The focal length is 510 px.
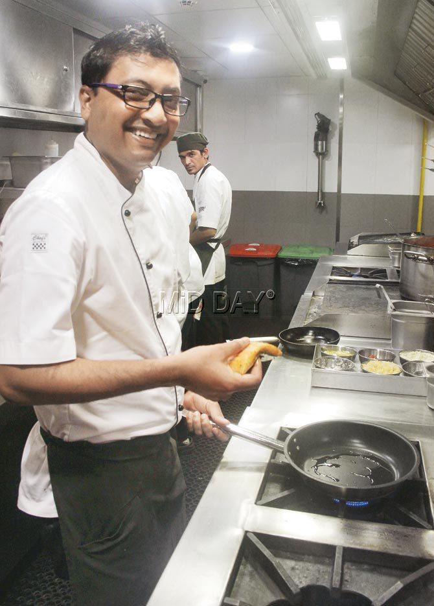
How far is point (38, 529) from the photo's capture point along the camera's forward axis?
2510 mm

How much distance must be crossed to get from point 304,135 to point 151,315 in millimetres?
5345

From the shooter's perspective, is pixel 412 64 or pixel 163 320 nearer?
pixel 163 320

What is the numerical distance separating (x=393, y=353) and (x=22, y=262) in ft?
4.91

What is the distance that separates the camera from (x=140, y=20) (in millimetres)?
3965

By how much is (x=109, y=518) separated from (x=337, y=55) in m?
4.67

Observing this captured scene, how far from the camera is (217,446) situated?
3426 mm

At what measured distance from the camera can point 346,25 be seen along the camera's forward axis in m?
3.60

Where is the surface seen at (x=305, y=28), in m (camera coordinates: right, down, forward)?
(0.67, -2.09, 3.89)

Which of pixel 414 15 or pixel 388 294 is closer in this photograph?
pixel 414 15

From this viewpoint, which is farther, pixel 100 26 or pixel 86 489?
pixel 100 26

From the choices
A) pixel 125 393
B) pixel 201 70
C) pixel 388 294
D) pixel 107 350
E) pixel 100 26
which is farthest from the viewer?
pixel 201 70

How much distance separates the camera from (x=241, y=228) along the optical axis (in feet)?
21.5

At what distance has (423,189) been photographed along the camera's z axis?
584 centimetres

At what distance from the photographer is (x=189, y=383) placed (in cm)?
108

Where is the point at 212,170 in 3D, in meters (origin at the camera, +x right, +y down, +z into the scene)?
(-0.04, -1.22, 4.69)

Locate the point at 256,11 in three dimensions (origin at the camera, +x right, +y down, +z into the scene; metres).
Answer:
(0.28, -2.08, 3.65)

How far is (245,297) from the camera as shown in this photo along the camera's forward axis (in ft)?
20.1

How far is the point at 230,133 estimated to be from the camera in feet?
20.9

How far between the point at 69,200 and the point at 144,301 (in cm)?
33

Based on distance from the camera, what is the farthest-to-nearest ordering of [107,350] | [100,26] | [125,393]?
[100,26], [107,350], [125,393]

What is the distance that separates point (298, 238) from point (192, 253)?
128 inches

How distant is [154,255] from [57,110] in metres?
2.28
